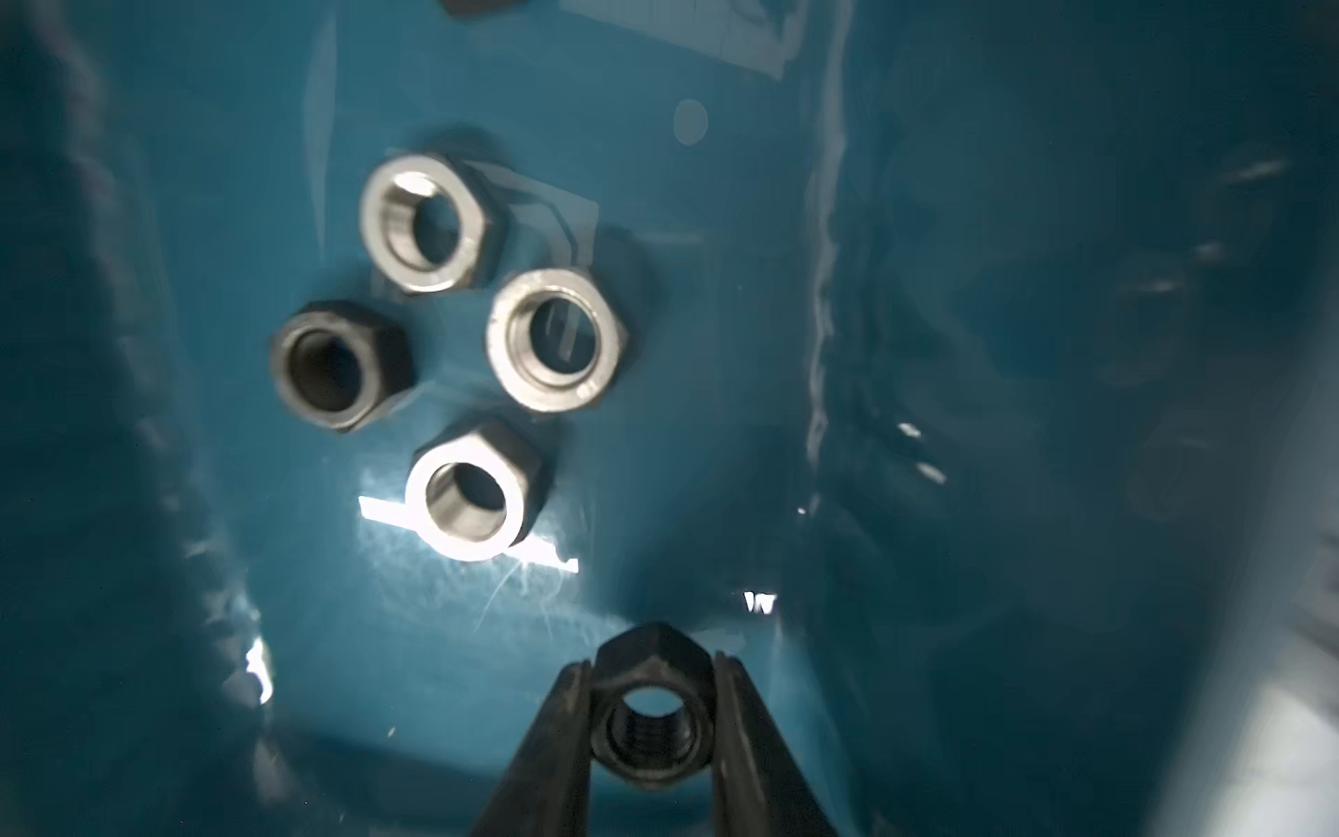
Q: Planning a pinch grasp: is the shiny hexagonal nut at (471, 498) narrower than the 4 cm finger gap?
A: Yes
Q: Tell me how far into the scene the shiny hexagonal nut at (471, 498) sits, measured from the camera.
A: 9.9 cm
